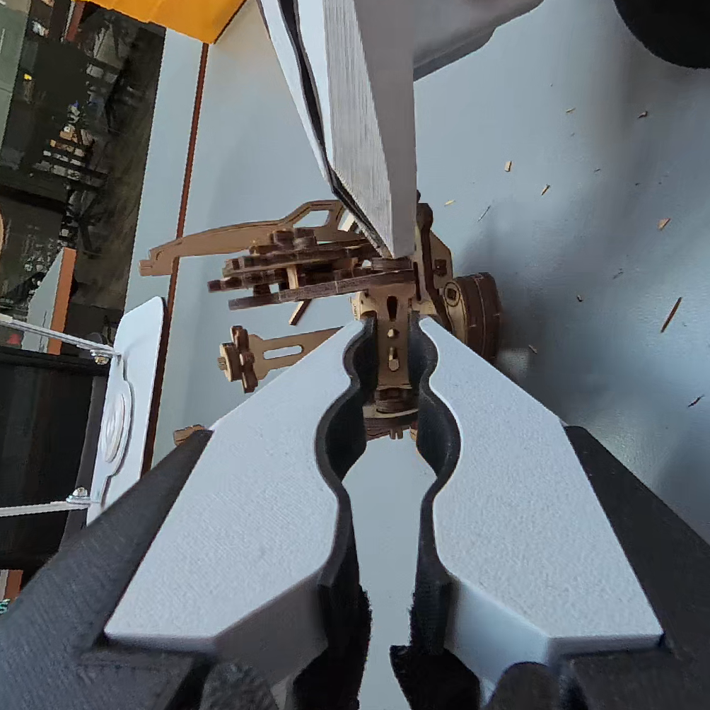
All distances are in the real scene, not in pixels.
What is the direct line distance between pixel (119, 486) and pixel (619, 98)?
47.8 cm
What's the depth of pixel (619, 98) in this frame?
14.8 cm
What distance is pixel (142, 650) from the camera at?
6.5 cm
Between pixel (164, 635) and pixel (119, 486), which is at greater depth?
pixel (119, 486)
